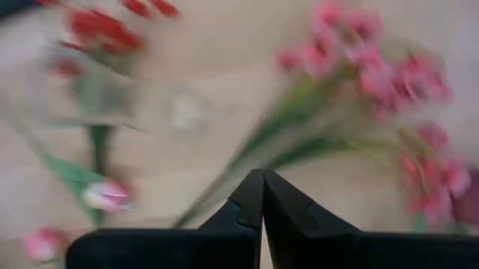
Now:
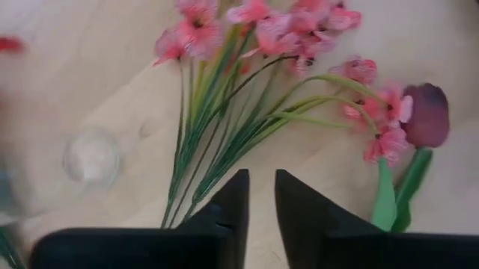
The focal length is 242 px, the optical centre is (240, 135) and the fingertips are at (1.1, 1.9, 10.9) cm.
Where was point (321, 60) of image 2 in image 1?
[402, 115]
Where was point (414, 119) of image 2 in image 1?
[465, 197]
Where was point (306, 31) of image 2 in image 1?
[400, 85]
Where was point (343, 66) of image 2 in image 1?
[419, 126]
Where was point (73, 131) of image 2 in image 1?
[183, 85]
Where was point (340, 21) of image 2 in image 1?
[430, 85]
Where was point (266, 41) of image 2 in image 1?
[368, 80]
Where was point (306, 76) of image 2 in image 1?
[384, 122]
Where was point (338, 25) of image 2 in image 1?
[428, 89]
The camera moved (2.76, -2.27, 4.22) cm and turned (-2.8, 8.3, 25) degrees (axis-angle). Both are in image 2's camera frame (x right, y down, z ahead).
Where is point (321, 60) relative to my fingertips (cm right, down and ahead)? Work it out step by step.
In image 1: (402, 115)
Lens distortion: small, but there's too little parallax to triangulate reliably
Depth ≈ 18.8 cm
Right of the camera = (x − centre x) × depth ÷ focal length = (321 − 240) × 18.8 ÷ 242 = 6.3 cm
Down from the camera = (y − centre y) × depth ÷ focal length = (60 − 135) × 18.8 ÷ 242 = -5.8 cm
Offset = (right, down, depth) − fingertips = (6.3, -5.8, 18.8) − (1.1, 1.9, 10.9) = (5.2, -7.7, 7.9) cm
Between the fingers? no
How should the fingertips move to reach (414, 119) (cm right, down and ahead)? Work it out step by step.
In image 1: (465, 197)
Lens distortion: small
Corrected for the turn = (465, 197) rotated by (2.8, -8.3, -25) degrees = (409, 97)
Shift in y = 97 − 119 = -22 px
Pixels from centre = 97 − 135 = -38 px
Depth = (focal length × move down − pixels from centre × move ahead) ÷ shift = (242 × (-2.27) − (-38) × 4.22) ÷ (-22) = (-549.34 − (-160.36)) ÷ (-22) = -388.98 ÷ (-22) = 17.7 cm
Right of the camera = (x − centre x) × depth ÷ focal length = (414 − 240) × 17.7 ÷ 242 = 12.7 cm
Down from the camera = (y − centre y) × depth ÷ focal length = (119 − 135) × 17.7 ÷ 242 = -1.2 cm
Offset = (right, down, depth) − fingertips = (12.7, -1.2, 17.7) − (1.1, 1.9, 10.9) = (11.6, -3.1, 6.8) cm
Between the fingers? no
